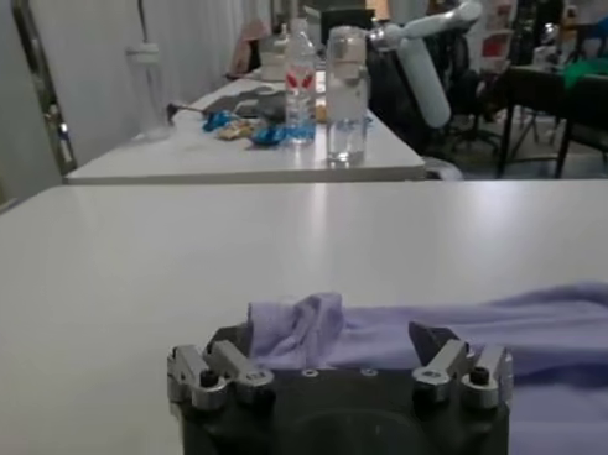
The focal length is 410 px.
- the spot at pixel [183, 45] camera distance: 3615 mm
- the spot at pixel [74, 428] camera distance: 222 mm
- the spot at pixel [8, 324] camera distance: 308 mm
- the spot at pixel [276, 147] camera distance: 788 mm
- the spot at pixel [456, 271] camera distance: 356 mm
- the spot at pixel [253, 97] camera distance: 1489 mm
